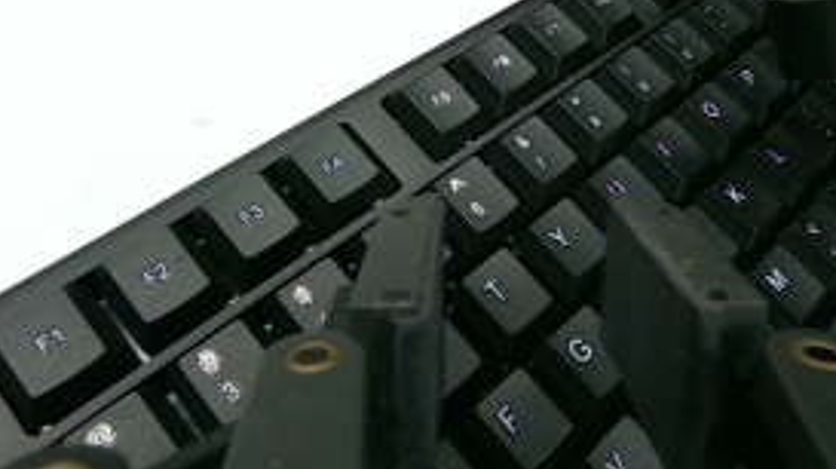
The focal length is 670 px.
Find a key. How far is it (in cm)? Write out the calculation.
Position in the image: (50, 363)
Endpoints: (25, 311), (80, 403)
Apparent span = √((80 - 25)² + (403 - 311)²) = 107 px
Physical span ≈ 1.7 cm
Depth = focal length · physical span / apparent span = 670 · 1.7 / 107 = 10.6 cm
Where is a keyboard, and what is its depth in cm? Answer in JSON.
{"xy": [613, 93], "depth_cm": 16.0}
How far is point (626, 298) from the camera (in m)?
0.09
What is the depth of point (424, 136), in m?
0.14
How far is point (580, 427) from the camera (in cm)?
12.0
